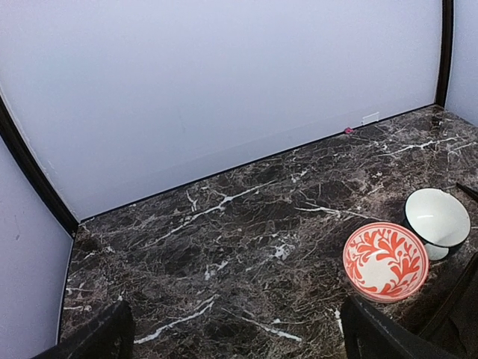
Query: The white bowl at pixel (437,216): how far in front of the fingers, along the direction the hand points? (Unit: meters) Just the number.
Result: 0.196
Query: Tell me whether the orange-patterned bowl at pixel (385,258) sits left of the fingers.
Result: no
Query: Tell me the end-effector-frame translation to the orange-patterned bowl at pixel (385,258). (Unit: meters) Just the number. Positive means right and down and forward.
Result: 0.209, 0.134, 0.170
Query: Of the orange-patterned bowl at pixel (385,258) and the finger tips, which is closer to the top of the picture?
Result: the orange-patterned bowl at pixel (385,258)
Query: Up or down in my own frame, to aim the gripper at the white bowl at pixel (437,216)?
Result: down
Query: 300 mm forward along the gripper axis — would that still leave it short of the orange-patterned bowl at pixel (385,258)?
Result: no
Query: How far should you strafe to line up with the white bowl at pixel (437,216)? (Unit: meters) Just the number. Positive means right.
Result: 0.312
